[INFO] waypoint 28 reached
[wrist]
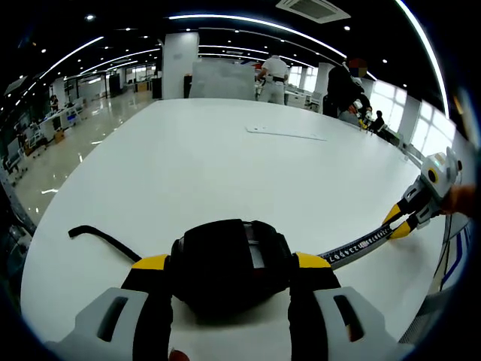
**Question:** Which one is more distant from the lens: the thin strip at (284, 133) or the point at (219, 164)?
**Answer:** thin strip at (284, 133)

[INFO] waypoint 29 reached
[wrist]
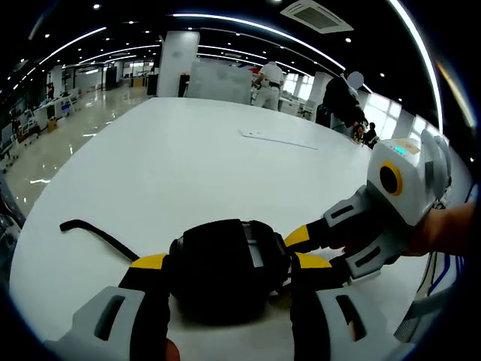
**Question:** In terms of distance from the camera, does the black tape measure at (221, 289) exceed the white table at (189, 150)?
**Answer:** no

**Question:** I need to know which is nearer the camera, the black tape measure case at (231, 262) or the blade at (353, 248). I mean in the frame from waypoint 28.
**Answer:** black tape measure case

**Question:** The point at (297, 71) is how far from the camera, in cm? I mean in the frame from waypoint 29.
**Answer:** 491.3

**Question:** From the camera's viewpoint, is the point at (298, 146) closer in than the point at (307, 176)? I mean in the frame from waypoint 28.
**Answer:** no

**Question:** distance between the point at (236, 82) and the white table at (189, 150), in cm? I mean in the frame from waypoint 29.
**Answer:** 88.7

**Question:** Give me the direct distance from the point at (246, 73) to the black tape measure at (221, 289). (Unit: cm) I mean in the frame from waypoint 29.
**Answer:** 119.6

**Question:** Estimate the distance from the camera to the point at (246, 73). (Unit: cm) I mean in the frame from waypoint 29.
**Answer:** 93.1

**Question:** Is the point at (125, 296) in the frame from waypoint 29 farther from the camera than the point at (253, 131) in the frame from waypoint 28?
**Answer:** no

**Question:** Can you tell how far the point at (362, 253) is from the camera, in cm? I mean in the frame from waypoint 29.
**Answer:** 9.8

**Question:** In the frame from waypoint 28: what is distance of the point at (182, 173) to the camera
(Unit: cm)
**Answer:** 26.0

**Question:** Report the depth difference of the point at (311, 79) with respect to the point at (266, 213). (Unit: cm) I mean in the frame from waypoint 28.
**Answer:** 453.4

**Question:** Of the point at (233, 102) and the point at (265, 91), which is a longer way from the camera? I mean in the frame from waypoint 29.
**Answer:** point at (265, 91)

